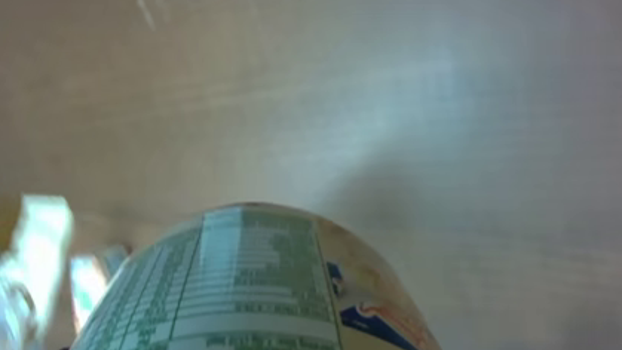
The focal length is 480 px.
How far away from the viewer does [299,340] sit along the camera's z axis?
0.060 metres

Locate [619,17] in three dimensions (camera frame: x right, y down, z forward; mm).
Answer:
(199, -102, 342)

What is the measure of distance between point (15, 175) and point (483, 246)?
39.2 cm

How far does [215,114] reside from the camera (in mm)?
379

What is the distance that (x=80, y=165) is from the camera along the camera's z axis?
1.298ft

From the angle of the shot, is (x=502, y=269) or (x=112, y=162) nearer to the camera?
(x=502, y=269)

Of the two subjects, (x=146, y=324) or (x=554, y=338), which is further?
(x=554, y=338)

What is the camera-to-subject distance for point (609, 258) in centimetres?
34.0

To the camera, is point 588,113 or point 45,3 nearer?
point 588,113

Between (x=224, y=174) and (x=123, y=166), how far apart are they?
8.9 cm

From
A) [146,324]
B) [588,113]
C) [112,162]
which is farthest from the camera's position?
[112,162]

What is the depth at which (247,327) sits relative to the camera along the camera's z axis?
2.41 inches

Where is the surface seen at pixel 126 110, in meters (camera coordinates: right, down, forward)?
(-0.154, -0.054, 0.390)

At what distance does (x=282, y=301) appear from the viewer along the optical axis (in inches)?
2.62

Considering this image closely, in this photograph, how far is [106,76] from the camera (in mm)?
392

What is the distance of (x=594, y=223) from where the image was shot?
1.122 feet

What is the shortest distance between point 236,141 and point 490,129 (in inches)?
7.24

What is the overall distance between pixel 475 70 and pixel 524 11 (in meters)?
0.049

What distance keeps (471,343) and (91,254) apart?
1.017ft

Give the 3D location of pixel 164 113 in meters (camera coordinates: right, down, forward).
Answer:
(-0.120, -0.050, 0.385)

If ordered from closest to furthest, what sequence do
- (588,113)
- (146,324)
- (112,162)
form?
(146,324) → (588,113) → (112,162)

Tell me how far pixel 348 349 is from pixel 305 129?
0.313 meters

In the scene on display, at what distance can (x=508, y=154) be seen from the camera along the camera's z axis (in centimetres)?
35.0
